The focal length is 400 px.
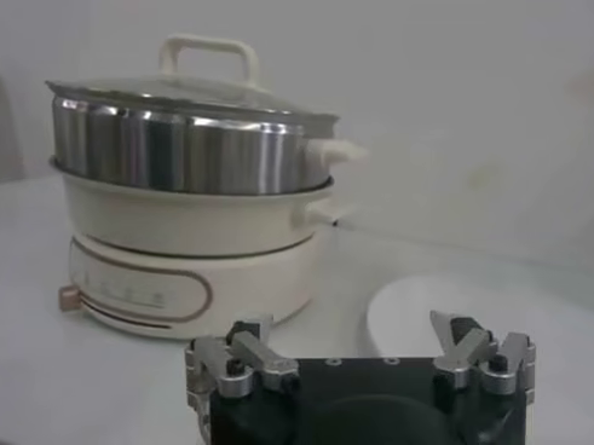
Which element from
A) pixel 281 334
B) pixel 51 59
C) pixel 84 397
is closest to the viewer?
pixel 84 397

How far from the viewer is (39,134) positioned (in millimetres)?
1010

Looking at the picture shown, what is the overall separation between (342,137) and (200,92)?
0.429 metres

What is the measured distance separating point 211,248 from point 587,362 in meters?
0.405

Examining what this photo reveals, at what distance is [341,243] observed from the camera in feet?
2.309

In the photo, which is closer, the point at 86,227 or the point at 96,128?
the point at 96,128

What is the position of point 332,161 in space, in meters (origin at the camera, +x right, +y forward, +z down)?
(0.035, 0.391, -0.060)

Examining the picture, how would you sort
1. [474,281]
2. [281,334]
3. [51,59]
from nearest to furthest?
[281,334] < [474,281] < [51,59]

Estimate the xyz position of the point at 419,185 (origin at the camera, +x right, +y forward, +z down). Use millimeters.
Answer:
(231, 737, -70)

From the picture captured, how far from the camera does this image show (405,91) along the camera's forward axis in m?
0.718

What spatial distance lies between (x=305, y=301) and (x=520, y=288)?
0.357 m

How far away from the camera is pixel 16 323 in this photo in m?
0.409

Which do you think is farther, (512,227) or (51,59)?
(51,59)

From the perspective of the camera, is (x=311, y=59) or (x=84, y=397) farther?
(x=311, y=59)

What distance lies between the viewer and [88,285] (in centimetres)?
39.2

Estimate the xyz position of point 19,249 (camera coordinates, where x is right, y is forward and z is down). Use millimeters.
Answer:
(-371, 569, 37)

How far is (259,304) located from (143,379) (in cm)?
11.6

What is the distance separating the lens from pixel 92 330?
40.5cm

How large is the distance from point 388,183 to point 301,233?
0.397 metres

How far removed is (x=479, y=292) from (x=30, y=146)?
1.063 meters

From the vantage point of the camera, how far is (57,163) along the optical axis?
0.377m

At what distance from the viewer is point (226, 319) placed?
0.377 m

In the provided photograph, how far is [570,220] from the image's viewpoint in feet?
2.192
